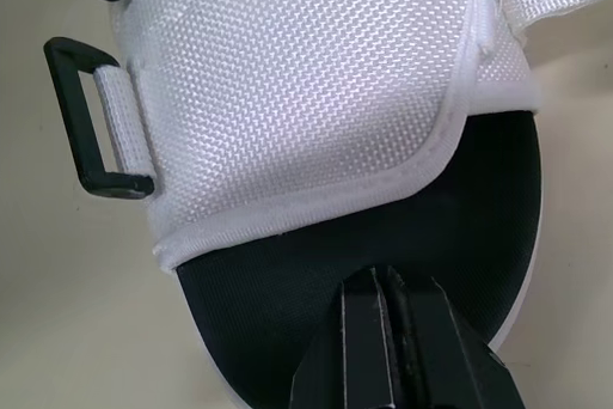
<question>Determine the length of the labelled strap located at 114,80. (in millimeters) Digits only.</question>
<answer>25</answer>
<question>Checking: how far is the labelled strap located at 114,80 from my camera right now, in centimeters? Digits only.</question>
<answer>10.0</answer>
